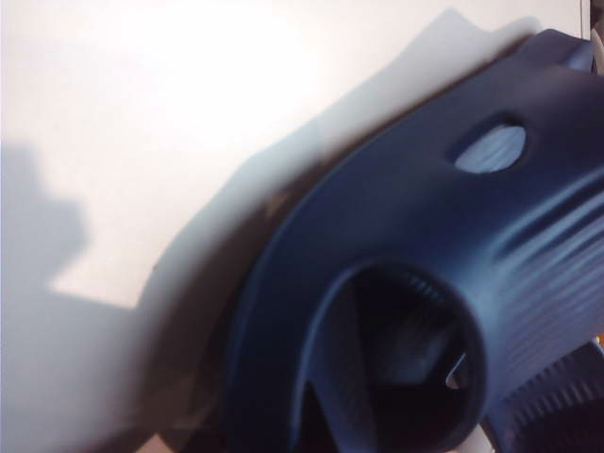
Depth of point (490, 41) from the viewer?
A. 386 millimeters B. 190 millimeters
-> B. 190 millimeters
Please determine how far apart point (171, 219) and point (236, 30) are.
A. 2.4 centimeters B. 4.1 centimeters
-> B. 4.1 centimeters
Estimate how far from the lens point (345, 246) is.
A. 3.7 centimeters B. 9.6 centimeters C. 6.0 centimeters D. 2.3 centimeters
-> B. 9.6 centimeters
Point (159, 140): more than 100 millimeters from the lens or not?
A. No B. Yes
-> A. No
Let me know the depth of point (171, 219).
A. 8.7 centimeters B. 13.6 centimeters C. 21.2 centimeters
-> A. 8.7 centimeters
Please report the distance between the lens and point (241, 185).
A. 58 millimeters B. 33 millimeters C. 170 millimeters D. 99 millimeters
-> D. 99 millimeters
